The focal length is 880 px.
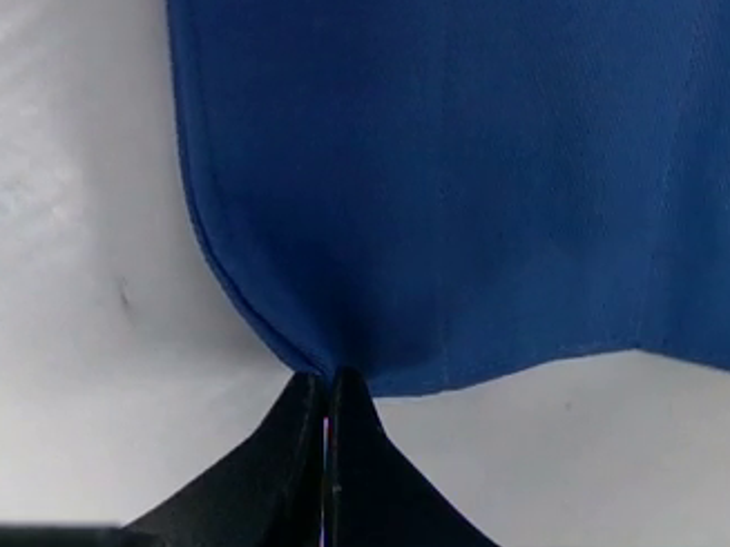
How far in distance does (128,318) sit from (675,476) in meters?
0.12

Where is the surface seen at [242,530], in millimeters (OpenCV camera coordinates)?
(-11, 24, 80)

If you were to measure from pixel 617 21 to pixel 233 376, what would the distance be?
0.09 metres

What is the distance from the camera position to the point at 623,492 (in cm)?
18.9

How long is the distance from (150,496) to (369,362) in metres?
0.05

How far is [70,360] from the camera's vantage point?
14.7 cm

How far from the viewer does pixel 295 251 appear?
0.468 ft

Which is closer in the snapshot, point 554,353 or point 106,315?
point 106,315

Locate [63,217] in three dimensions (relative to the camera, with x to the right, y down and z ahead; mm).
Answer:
(-46, -8, 133)

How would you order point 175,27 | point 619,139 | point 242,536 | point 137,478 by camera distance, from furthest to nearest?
point 137,478 > point 619,139 > point 175,27 > point 242,536

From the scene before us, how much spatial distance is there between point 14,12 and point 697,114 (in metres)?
0.10

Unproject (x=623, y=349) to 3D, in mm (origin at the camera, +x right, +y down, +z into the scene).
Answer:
(50, 15, 167)

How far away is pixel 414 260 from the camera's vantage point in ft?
0.48

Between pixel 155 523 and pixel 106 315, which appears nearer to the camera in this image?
pixel 155 523

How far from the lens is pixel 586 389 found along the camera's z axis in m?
0.17

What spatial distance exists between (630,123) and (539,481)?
80 mm

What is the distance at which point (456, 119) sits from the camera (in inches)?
5.30

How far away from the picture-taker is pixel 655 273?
0.519 ft

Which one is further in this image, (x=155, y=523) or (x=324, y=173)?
(x=324, y=173)

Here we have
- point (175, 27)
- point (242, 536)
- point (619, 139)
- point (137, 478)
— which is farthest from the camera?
point (137, 478)

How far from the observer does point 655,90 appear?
138mm

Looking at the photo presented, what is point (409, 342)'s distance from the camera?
0.513 feet
